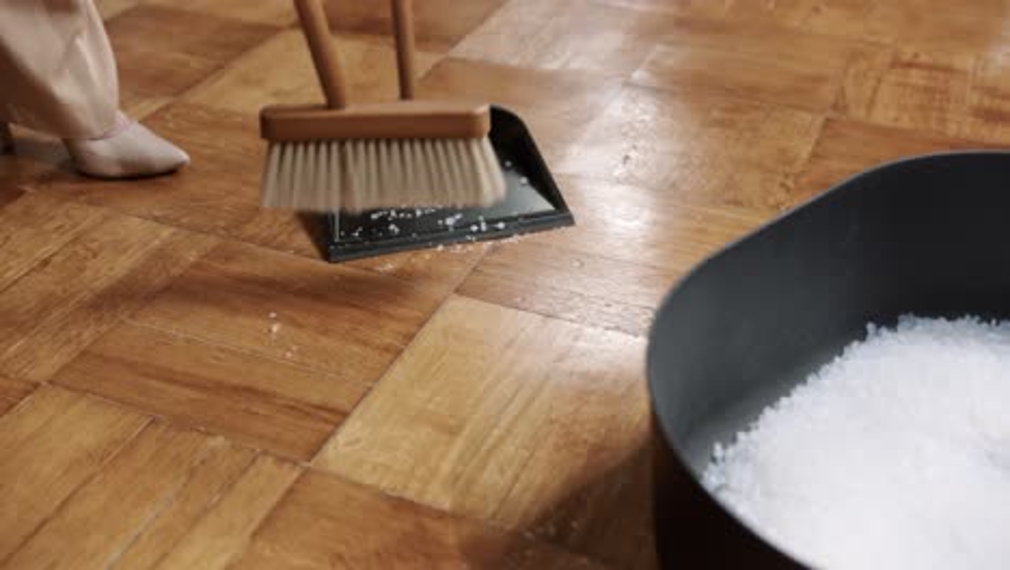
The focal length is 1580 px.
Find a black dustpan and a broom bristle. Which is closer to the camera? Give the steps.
Black dustpan: at (460, 221), depth ≈ 158.2 cm
Broom bristle: at (380, 173), depth ≈ 142.8 cm
Comparison: 142.8 < 158.2
Closer: broom bristle
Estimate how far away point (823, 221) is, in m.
1.333
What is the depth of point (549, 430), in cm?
133.1
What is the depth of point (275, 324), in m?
1.447
